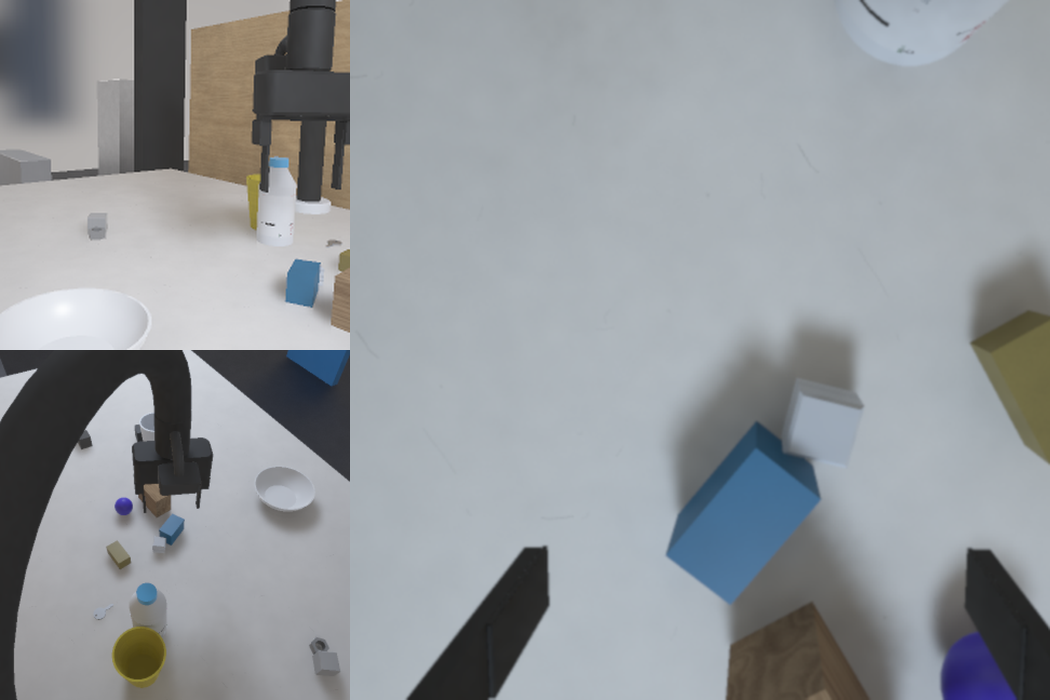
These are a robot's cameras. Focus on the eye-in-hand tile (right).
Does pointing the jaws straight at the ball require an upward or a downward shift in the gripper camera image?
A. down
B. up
A.
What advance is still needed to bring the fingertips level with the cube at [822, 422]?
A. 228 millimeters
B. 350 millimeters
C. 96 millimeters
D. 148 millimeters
C.
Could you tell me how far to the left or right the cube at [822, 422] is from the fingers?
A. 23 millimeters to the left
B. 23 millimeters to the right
B.
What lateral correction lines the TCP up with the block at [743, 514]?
5 millimeters to the left
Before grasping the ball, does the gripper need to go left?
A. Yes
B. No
B.
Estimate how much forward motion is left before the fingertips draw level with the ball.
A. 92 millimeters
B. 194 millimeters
A.
